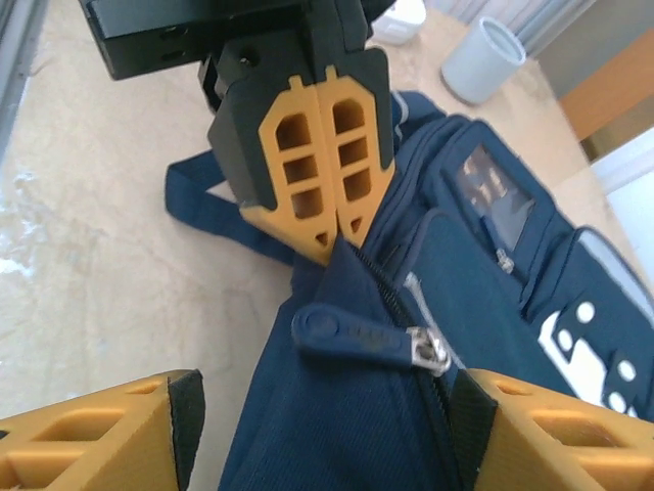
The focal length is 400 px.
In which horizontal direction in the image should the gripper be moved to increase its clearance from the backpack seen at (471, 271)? left
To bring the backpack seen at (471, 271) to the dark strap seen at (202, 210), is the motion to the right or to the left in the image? left
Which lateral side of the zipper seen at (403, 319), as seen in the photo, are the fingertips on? left
